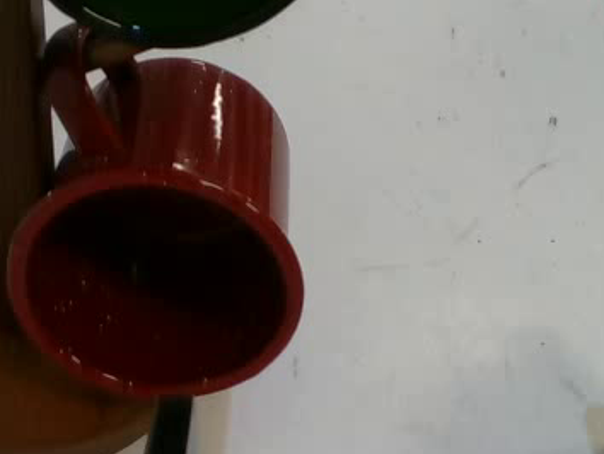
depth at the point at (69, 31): 34 cm
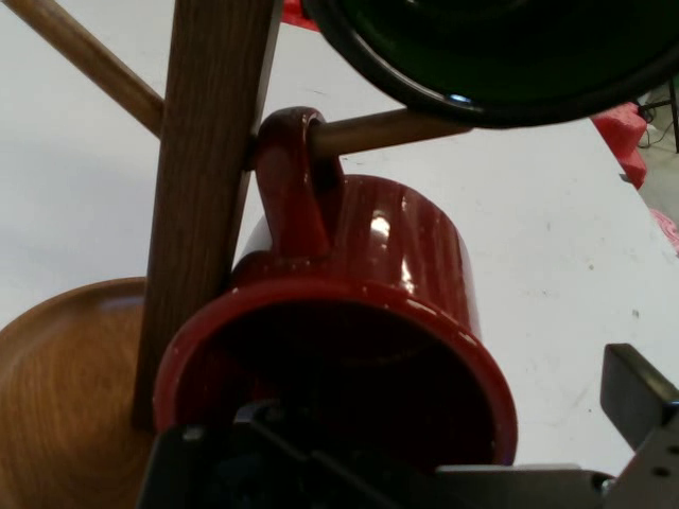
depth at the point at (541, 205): 52 cm
